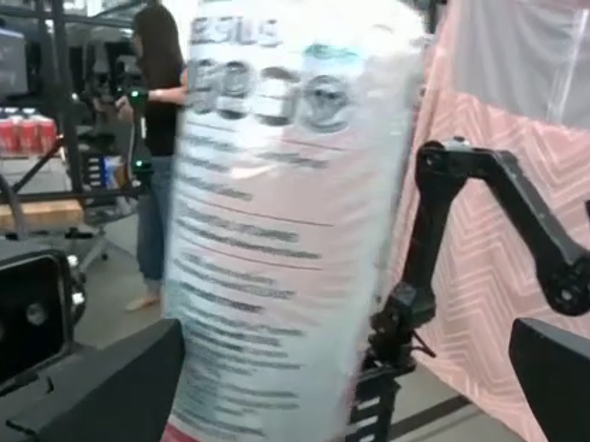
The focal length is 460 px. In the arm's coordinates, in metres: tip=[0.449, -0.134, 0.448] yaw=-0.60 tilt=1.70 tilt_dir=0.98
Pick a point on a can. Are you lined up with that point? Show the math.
Can: at (287, 242)
Spot straight below the gripper: (347, 340)
Gap right in the image ≈ -0.015 m
Gap up in the image ≈ -0.002 m
Image right, in the arm's axes = (cos(yaw), sin(yaw)) = (cos(-0.60), sin(-0.60)) = (0.825, -0.565)
Image up, in the arm's axes = (-sin(yaw), cos(yaw)) = (0.565, 0.825)
Move = gap right × image right + gap up × image up = -0.015 × (0.825, -0.565) + (-0.002) × (0.565, 0.825) = (-0.014, 0.007) m
Target = tip + move = (0.449, -0.134) + (-0.014, 0.007) = (0.435, -0.127) m
Length of the move = √((-0.014)² + 0.007²) = 0.016 m
Lined up (within 0.02 m)? 0.016 < 0.02, so yes
